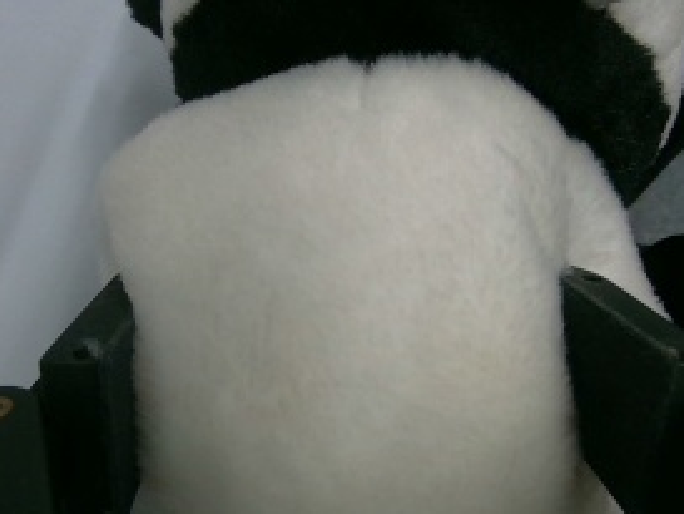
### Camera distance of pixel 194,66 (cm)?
12.7 centimeters

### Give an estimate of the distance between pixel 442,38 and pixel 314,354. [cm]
7.5 centimeters

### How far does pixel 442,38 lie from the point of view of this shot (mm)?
114 millimeters

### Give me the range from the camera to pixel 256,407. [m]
0.074 meters

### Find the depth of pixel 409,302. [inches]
3.0 inches

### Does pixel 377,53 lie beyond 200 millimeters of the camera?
nope

